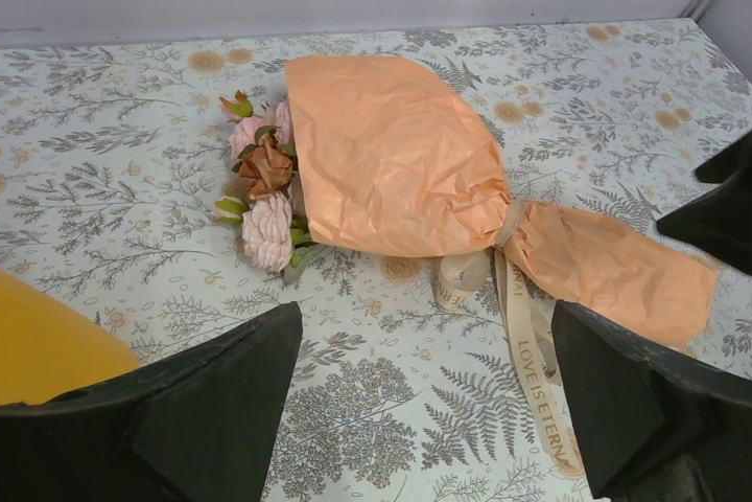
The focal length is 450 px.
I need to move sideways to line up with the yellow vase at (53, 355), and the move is 205 mm left.
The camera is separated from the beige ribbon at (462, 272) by 470 mm.
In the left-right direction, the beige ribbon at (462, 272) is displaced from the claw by 33 mm right.
